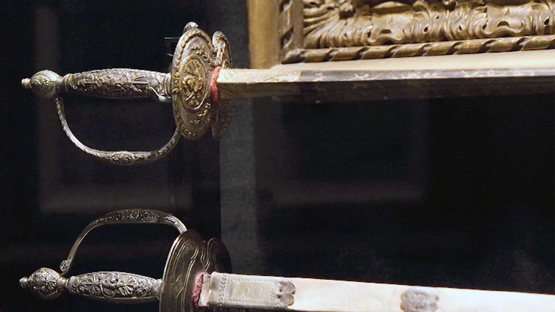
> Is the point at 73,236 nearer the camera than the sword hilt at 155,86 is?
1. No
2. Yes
1. No
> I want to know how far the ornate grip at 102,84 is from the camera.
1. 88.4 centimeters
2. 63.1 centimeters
1. 88.4 centimeters
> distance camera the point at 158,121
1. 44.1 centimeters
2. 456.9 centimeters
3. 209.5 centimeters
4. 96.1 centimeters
4. 96.1 centimeters
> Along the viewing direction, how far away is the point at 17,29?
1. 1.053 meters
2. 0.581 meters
1. 1.053 meters
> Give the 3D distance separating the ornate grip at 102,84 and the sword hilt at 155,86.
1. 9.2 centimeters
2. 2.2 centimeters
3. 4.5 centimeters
3. 4.5 centimeters
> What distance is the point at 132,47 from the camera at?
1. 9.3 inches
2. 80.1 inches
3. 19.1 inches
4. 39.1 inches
4. 39.1 inches
